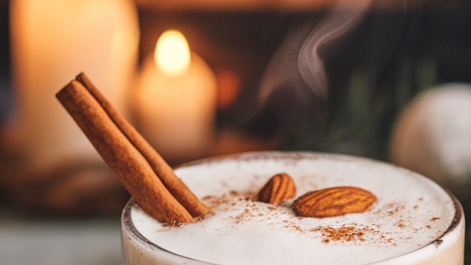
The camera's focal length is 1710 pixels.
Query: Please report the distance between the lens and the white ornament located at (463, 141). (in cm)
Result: Around 74.3 centimeters.
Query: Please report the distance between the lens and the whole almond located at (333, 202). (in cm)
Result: Around 47.7 centimeters.
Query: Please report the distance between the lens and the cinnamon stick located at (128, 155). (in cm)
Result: Around 48.9 centimeters.
